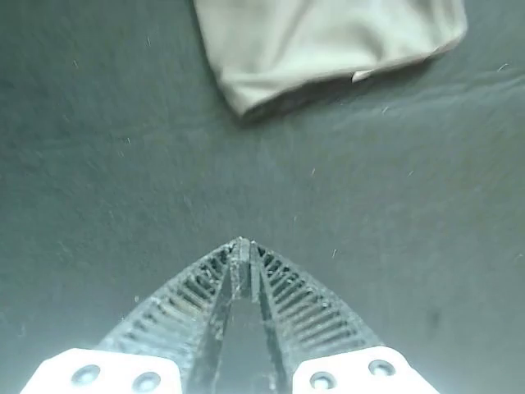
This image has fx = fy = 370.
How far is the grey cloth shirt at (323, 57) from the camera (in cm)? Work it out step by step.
Real span ≈ 15.1 cm
Edges: (208, 57), (427, 57)
Apparent span = 427 − 208 = 219 px
Distance = focal length × real span / apparent span = 370 × 15.1 / 219 = 25.5 cm
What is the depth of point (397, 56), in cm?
25.2
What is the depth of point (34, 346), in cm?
27.9
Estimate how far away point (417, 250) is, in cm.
29.1
